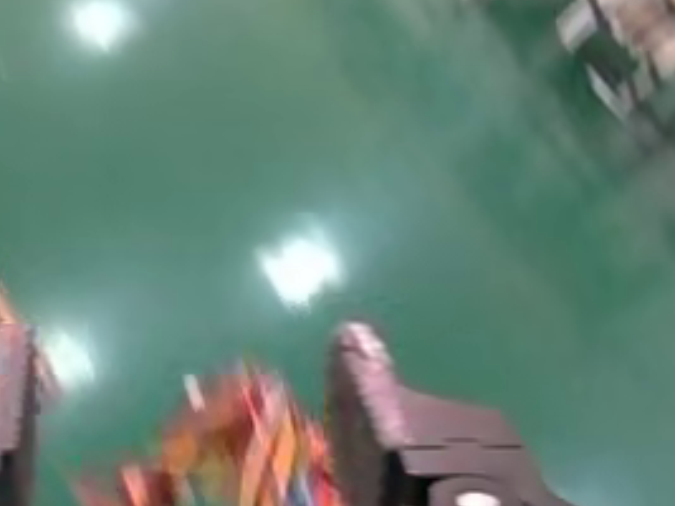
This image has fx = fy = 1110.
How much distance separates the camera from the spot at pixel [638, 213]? The camera is 400.8 cm from the spot at pixel [638, 213].
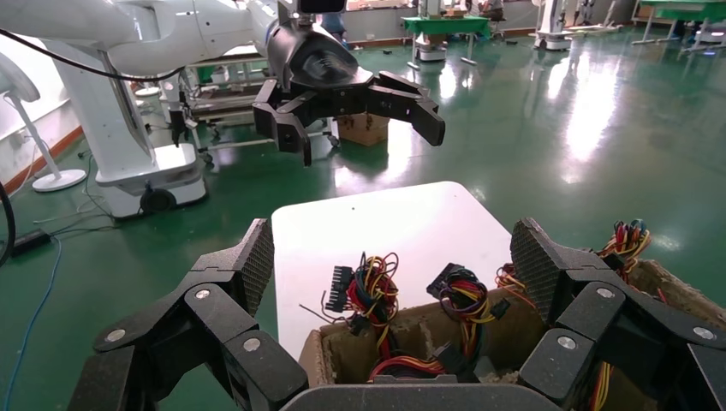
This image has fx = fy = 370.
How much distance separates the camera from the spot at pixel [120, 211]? The camera is 182.1 cm from the spot at pixel [120, 211].
